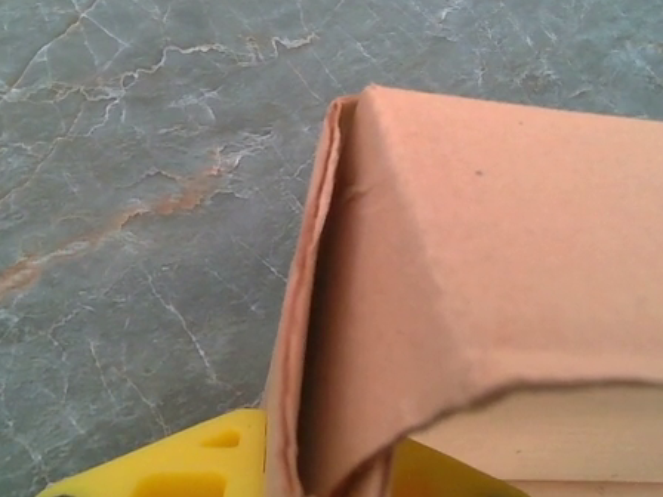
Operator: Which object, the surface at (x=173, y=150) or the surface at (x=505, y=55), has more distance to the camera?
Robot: the surface at (x=505, y=55)
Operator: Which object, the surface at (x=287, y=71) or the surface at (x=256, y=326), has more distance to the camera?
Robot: the surface at (x=287, y=71)
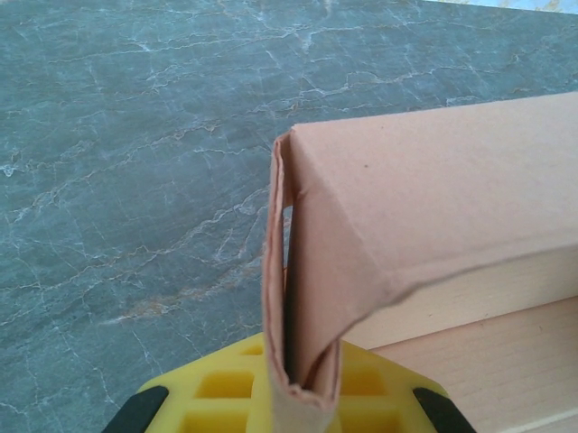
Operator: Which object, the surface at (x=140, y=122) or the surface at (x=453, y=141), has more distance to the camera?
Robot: the surface at (x=140, y=122)
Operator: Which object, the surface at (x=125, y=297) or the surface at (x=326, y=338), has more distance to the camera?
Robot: the surface at (x=125, y=297)
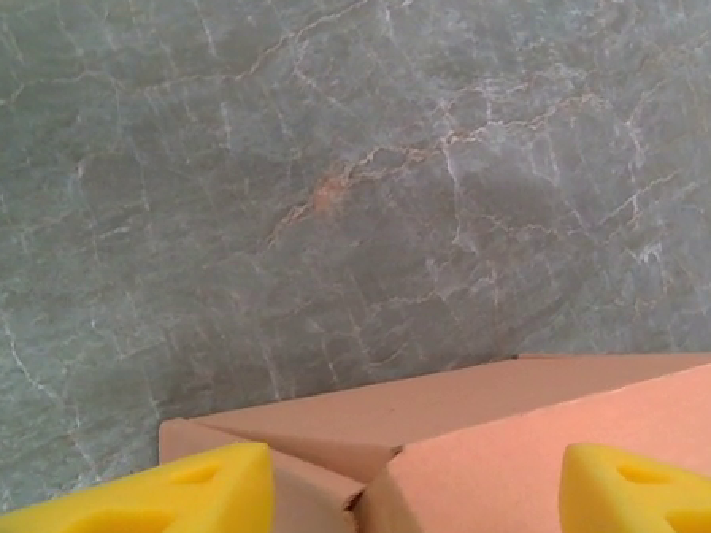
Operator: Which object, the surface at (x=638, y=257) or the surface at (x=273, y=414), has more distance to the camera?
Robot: the surface at (x=638, y=257)
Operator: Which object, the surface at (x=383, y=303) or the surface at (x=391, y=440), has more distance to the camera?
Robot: the surface at (x=383, y=303)
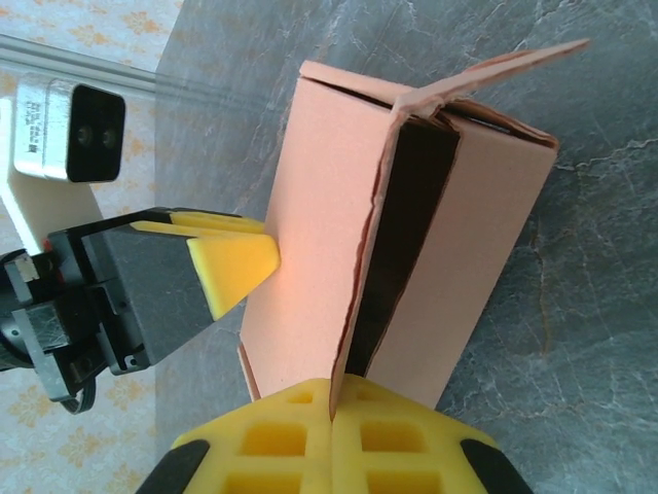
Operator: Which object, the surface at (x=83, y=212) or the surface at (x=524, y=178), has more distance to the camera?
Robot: the surface at (x=83, y=212)
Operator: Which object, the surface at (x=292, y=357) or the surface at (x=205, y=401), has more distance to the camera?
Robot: the surface at (x=205, y=401)
